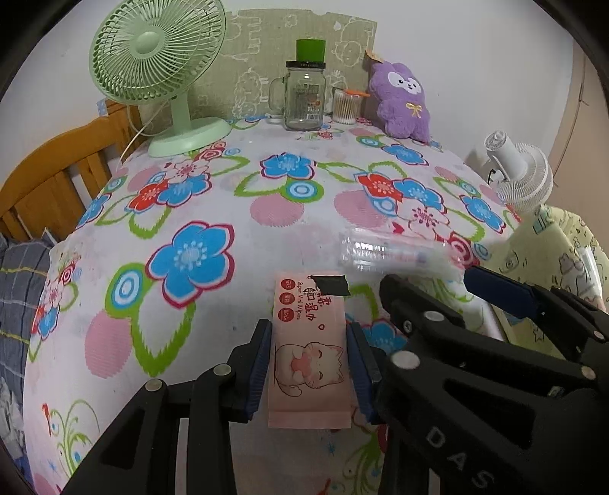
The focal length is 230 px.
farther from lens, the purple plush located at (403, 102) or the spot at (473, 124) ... The spot at (473, 124)
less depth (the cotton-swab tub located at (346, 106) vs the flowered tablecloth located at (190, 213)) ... The flowered tablecloth
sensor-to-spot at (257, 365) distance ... 0.085 m
